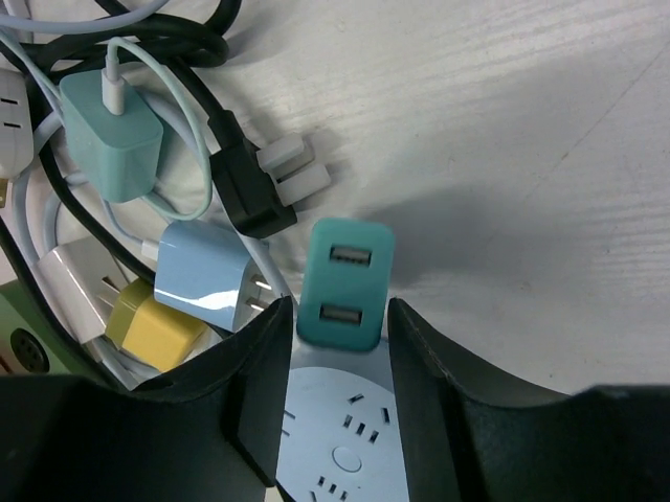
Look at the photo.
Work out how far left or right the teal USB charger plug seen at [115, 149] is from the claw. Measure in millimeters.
Left by 96 mm
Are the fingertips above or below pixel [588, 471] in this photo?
Above
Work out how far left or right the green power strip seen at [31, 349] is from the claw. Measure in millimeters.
Left by 212 mm
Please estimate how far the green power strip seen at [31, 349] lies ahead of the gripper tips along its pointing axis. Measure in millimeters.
48 mm
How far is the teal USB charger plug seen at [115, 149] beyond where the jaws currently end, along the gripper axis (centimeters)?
6.6 cm
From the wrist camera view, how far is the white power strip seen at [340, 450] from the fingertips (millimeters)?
94 mm
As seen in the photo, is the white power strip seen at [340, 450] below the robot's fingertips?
Yes
